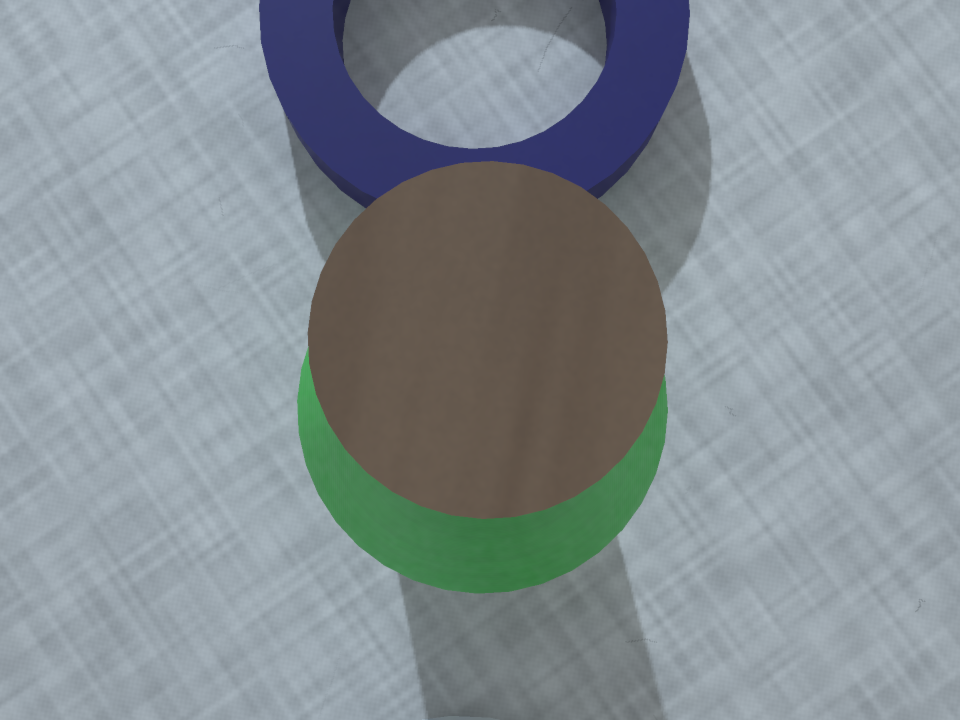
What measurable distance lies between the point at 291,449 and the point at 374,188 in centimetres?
7.6

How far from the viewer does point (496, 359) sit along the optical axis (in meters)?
0.098

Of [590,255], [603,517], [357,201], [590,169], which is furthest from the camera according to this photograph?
[357,201]

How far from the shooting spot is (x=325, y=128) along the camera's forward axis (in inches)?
12.28

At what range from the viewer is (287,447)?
32.8 cm

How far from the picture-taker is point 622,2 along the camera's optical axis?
1.036ft

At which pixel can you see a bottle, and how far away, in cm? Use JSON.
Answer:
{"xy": [484, 378], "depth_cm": 9.8}

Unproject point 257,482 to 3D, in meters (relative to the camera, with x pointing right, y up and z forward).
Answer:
(-0.062, -0.034, 0.327)

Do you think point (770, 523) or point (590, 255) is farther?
point (770, 523)

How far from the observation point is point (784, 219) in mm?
334

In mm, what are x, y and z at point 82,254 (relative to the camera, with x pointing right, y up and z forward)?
(-112, 30, 333)

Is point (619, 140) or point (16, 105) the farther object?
point (16, 105)

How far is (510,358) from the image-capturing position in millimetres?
98

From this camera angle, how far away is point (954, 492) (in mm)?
327

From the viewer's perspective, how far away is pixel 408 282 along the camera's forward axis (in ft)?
0.324

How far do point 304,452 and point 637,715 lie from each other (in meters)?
0.171

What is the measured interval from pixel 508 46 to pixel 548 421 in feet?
0.852

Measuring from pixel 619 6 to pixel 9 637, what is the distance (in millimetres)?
238
